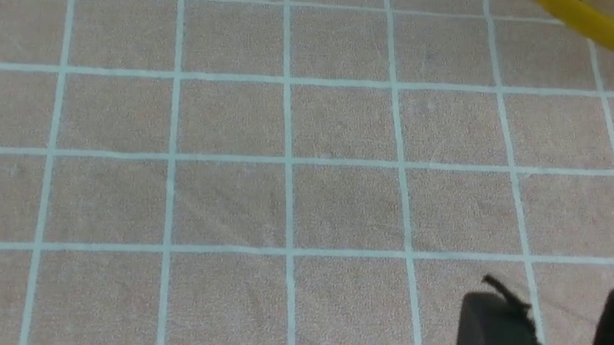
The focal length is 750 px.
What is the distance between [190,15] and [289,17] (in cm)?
4.5

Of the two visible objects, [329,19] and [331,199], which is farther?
[329,19]

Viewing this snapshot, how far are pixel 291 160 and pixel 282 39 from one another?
0.061 meters

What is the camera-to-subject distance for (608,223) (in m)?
0.317

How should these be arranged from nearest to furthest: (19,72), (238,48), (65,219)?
1. (65,219)
2. (19,72)
3. (238,48)

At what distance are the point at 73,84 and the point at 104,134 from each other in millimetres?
28

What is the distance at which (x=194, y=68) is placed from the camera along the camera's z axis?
32.3cm

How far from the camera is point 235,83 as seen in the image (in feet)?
1.057

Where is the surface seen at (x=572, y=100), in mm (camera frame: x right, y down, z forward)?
(118, -32, 342)

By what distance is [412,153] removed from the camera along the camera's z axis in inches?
12.55

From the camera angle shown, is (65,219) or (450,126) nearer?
(65,219)

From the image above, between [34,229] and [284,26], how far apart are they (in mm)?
141

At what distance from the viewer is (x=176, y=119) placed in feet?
1.019

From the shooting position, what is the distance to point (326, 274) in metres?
0.291

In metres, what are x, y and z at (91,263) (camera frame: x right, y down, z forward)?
(-0.081, 0.034, 0.279)

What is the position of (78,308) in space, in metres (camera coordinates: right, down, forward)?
(-0.084, 0.050, 0.271)

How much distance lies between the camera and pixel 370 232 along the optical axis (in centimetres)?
30.0

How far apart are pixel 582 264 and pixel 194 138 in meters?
0.164

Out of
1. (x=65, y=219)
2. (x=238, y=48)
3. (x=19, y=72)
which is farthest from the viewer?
(x=238, y=48)

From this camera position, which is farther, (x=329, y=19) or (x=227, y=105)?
(x=329, y=19)

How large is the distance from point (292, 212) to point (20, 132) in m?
0.115

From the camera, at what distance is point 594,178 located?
1.069 ft

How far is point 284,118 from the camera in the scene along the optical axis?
31.8 cm
